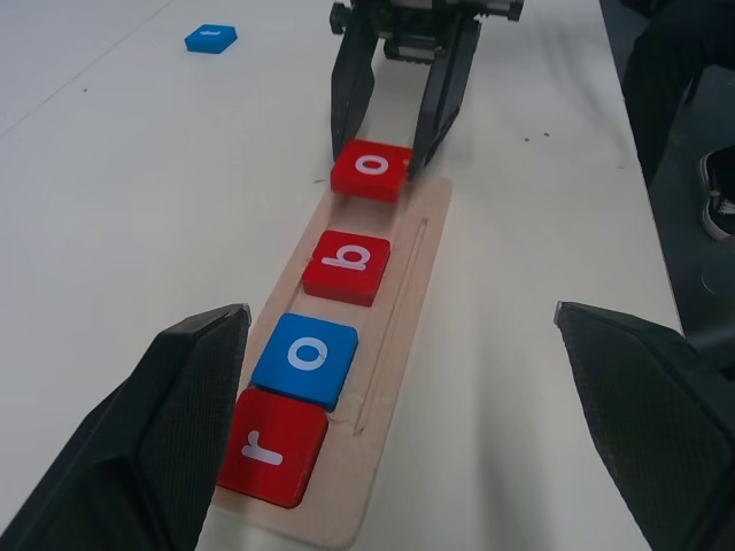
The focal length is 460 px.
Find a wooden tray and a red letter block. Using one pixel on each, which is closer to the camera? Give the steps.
Wooden tray: pixel (327, 517), depth ≈ 12.7 cm
Red letter block: pixel (346, 269), depth ≈ 18.1 cm
Compare the depths: 12.7 < 18.1
Answer: wooden tray
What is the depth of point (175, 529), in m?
0.065
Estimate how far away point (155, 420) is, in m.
0.062
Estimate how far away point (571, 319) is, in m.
0.098
